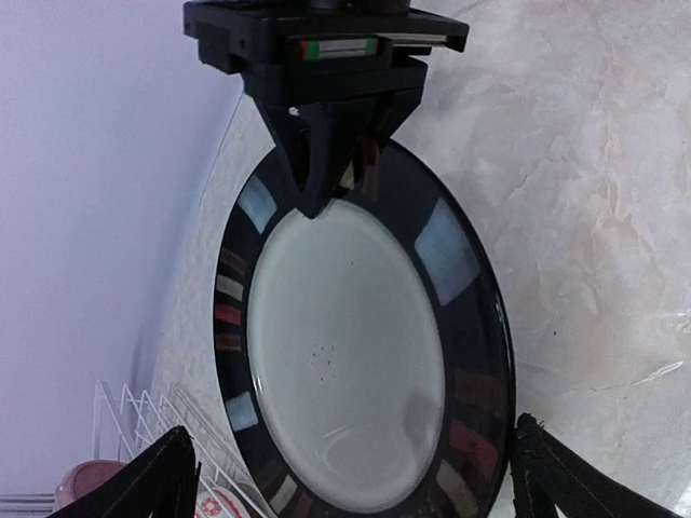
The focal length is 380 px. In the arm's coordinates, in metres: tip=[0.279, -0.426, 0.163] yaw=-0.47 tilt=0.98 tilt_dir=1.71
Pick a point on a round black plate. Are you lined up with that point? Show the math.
Round black plate: pixel (346, 367)
Spot straight below the gripper: (437, 424)
Offset right in the picture ~ -0.057 m
Offset up in the picture ~ 0.024 m
Picture right, in the arm's axes = (cos(yaw), sin(yaw)) = (cos(-0.47), sin(-0.47)) = (0.892, -0.453)
Picture up, in the arm's axes = (-sin(yaw), cos(yaw)) = (0.453, 0.892)
Move = offset right * picture right + offset up * picture up = -0.057 * (0.892, -0.453) + 0.024 * (0.453, 0.892) = (-0.040, 0.047) m
New position = tip + move = (0.279, -0.426) + (-0.040, 0.047) = (0.239, -0.379) m
Distance to move = sqrt((-0.040)**2 + 0.047**2) = 0.062 m
Lined up (within 0.02 m)? 0.062 >= 0.02, so no
